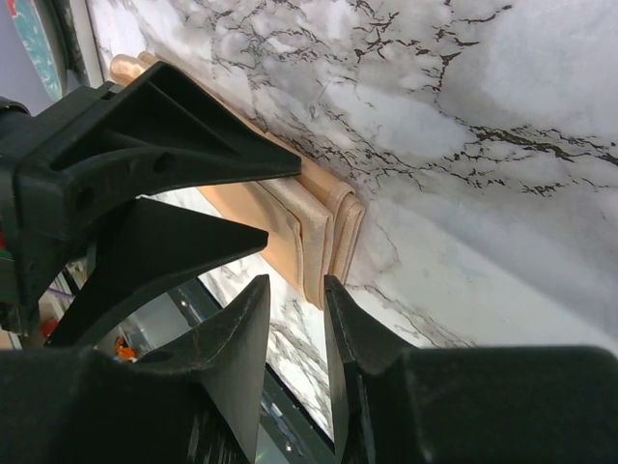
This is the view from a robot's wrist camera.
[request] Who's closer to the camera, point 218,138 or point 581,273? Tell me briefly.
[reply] Point 581,273.
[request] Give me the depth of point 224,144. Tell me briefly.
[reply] Roughly 16.9 centimeters.
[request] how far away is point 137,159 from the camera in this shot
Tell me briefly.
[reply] Depth: 12.4 centimeters.
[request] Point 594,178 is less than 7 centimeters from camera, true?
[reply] No.
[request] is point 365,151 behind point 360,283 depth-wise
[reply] No.
